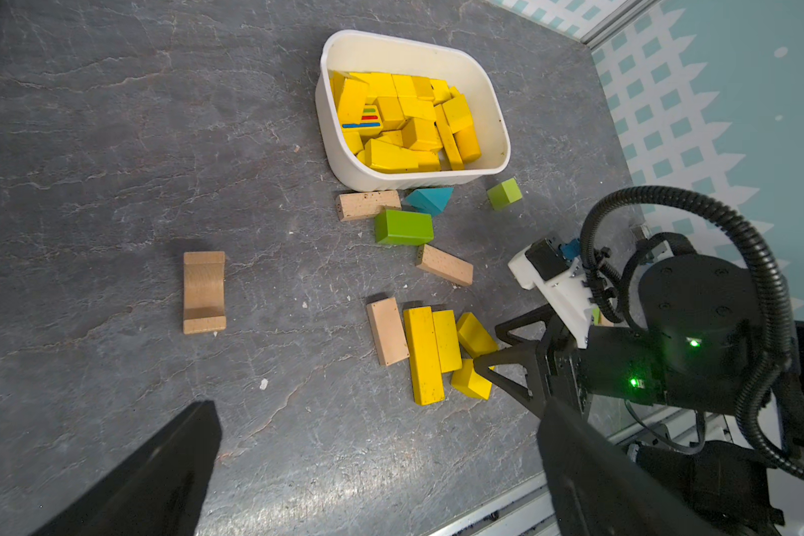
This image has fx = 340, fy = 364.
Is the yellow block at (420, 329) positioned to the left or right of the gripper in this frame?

Right.

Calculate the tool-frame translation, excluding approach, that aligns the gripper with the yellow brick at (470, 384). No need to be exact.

10 cm right, 20 cm down.

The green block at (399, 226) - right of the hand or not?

Yes.

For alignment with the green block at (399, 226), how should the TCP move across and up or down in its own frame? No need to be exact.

3 cm right, 7 cm down.

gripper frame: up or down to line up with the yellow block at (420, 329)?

Down.

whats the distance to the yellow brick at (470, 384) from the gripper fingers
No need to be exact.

About 29 cm.

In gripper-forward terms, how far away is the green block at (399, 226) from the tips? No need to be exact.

About 27 cm.

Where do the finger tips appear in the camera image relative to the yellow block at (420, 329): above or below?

Below.

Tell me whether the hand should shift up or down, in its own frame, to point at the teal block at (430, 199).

Down.

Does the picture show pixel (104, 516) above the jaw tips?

No.

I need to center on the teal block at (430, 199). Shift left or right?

Right.

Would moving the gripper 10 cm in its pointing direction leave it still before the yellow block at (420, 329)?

Yes.

